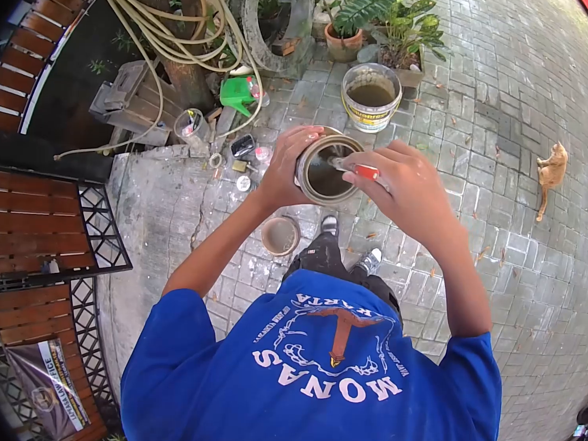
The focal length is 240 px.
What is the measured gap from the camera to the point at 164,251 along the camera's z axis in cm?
187.2

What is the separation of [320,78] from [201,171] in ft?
3.81

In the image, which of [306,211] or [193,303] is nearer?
[193,303]

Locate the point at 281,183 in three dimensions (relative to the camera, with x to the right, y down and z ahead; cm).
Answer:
(-1.8, -5.3, 34.6)

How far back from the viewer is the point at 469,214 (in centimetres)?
127.3

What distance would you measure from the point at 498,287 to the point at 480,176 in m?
0.81

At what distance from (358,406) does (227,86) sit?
186.5cm

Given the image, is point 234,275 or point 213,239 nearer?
point 213,239

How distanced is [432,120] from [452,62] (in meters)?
0.61

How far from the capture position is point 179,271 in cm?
37.5

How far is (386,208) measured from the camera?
0.786ft

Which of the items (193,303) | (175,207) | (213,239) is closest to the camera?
(193,303)

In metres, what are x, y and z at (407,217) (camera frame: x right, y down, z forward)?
(0.113, -0.003, 0.224)

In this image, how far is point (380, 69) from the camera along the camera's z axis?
110.5cm

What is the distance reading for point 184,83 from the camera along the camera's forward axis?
4.416ft

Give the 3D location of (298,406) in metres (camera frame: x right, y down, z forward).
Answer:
(-0.002, 0.158, 0.163)

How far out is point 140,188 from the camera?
195.0cm

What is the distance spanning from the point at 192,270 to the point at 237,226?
107mm

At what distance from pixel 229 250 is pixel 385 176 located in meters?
0.28

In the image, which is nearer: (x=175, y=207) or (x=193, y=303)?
(x=193, y=303)

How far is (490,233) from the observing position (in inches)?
48.96

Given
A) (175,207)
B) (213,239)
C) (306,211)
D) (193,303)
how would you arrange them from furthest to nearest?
(175,207) → (306,211) → (213,239) → (193,303)

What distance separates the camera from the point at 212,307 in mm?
1776
